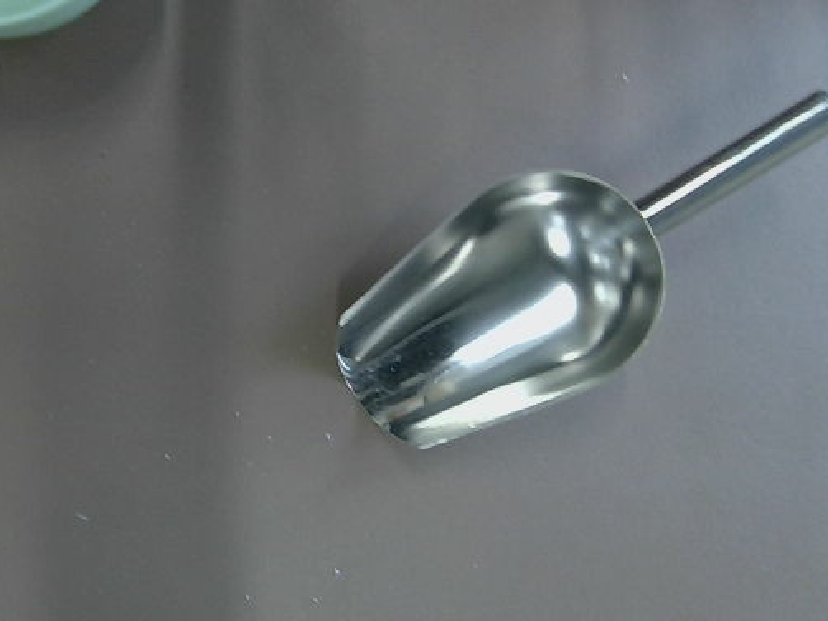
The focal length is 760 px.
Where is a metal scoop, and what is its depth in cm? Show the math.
Location: (533, 291)
Edge pixels: (541, 174), (652, 324)
Apparent span = √((652 - 541)² + (324 - 174)²) = 187 px
Physical span ≈ 8.0 cm
Depth = focal length · physical span / apparent span = 760 · 8.0 / 187 = 32.5 cm
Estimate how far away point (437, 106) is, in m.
0.364
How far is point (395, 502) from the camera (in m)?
0.356
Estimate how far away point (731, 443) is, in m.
0.365
